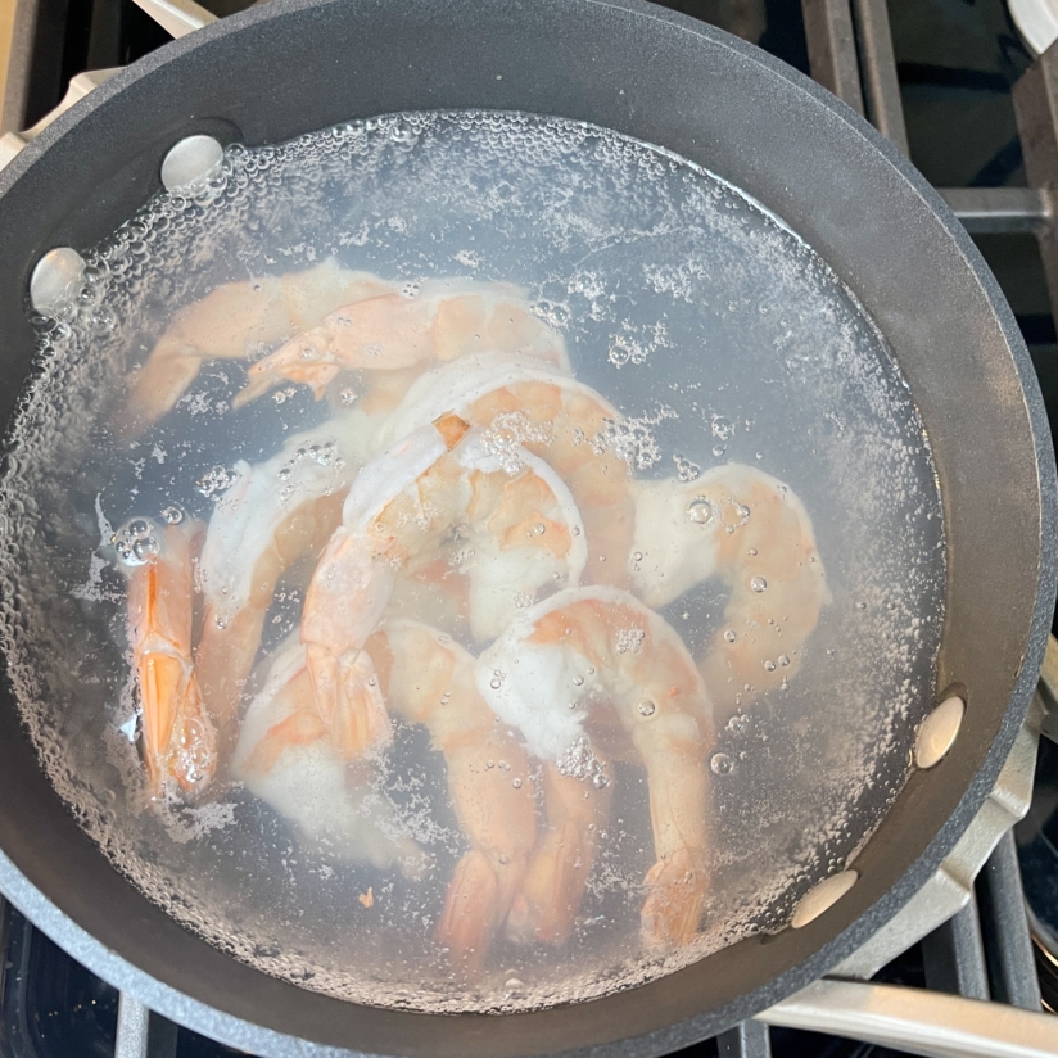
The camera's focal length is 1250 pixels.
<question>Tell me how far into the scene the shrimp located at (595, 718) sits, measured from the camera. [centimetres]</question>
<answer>approximately 26.6 centimetres</answer>
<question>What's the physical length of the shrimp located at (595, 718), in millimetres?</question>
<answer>approximately 78 millimetres</answer>
